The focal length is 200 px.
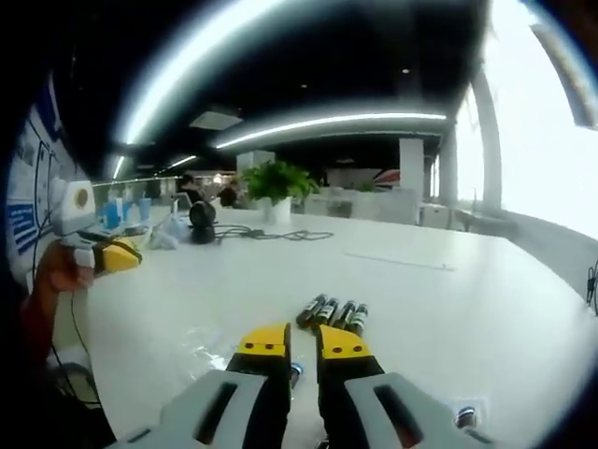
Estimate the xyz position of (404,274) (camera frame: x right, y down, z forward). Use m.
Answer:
(0.209, 0.097, 0.390)

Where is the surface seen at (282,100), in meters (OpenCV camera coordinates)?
(-0.518, -2.574, 3.286)

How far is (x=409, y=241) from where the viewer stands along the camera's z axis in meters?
0.642

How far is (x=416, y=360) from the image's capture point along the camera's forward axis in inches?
6.30

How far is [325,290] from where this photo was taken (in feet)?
1.100

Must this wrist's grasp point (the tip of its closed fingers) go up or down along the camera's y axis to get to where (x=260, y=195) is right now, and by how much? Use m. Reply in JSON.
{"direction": "up", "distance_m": 0.216}

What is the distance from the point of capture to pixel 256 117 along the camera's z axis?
3.920 meters

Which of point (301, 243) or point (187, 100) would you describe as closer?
point (301, 243)

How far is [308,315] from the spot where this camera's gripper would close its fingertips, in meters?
0.124

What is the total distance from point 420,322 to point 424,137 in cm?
561.3

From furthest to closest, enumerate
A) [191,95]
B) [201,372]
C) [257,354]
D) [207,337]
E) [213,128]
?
[213,128], [191,95], [207,337], [201,372], [257,354]

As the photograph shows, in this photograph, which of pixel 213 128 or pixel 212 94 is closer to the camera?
pixel 212 94

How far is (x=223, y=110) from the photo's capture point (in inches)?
128.10

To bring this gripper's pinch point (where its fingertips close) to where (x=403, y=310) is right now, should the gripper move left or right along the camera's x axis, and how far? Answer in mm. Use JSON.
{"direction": "right", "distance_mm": 135}

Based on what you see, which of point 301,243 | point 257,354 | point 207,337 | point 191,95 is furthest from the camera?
point 191,95

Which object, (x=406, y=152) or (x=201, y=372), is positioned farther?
(x=406, y=152)

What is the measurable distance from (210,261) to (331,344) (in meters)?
0.449

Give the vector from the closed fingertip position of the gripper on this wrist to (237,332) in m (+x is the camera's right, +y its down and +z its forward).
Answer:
(-0.102, 0.075, 0.088)

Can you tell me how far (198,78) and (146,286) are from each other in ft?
11.595

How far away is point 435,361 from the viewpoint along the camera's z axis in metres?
0.150

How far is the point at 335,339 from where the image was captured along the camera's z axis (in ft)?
0.295

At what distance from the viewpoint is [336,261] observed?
1.567 feet

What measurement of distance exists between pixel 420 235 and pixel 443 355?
68.1cm

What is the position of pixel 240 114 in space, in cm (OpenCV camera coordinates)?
(-149.6, -253.7, 360.9)

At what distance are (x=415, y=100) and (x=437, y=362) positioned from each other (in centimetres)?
421.7

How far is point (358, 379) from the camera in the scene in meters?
0.057

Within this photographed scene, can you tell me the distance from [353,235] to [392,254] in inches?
9.41
